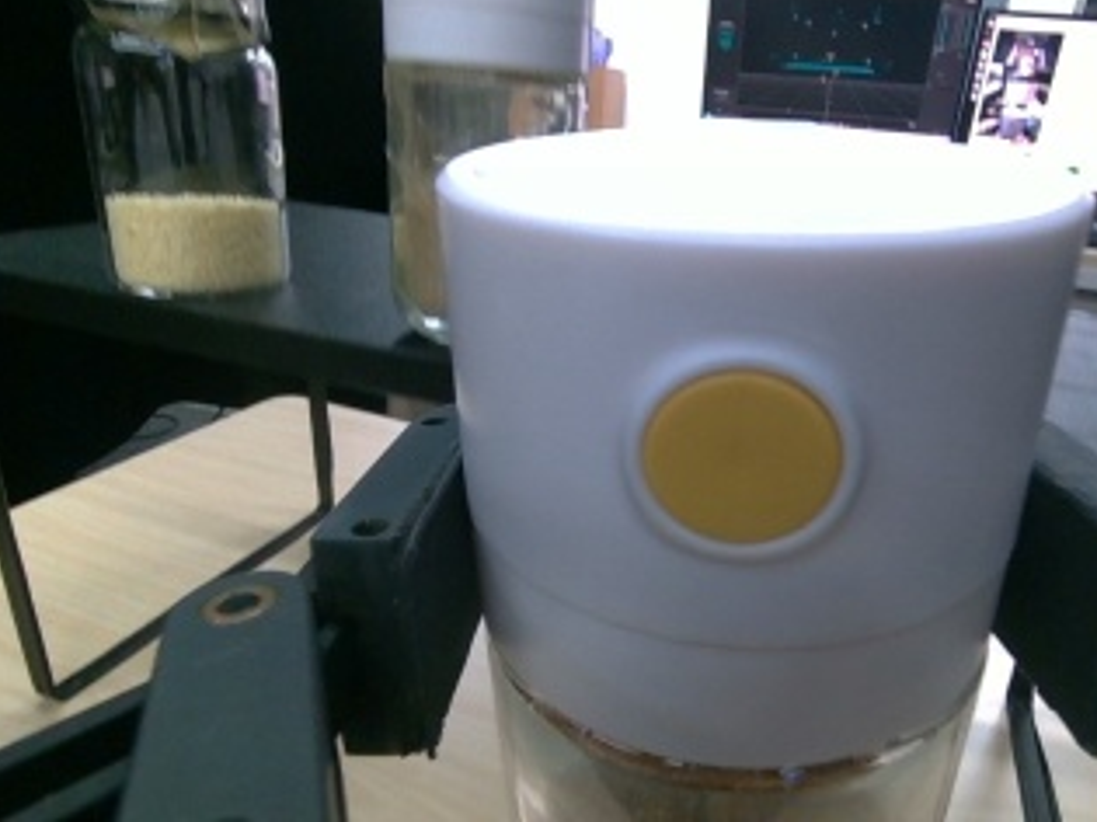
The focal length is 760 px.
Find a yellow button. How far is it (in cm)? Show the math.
Location: (743, 440)
Edge pixels: (642, 456), (841, 456)
Span in pixels = 841 - 642 = 199 px
Physical span: about 1.5 cm
Distance from the camera = focal length * physical span / span in pixels = 760 * 1.5 / 199 = 5.7 cm
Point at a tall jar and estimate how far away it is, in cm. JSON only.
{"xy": [172, 64], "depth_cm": 23.3}
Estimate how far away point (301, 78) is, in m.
1.38
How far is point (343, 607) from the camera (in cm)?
6.8
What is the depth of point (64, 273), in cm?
27.6
